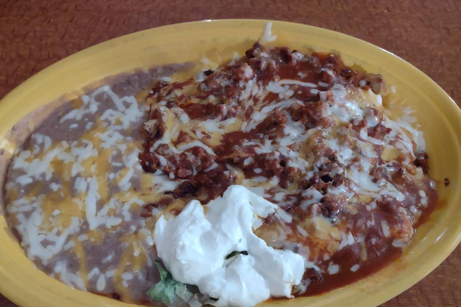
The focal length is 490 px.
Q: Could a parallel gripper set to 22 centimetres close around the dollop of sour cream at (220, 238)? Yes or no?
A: Yes
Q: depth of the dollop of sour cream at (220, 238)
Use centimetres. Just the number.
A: 29.4
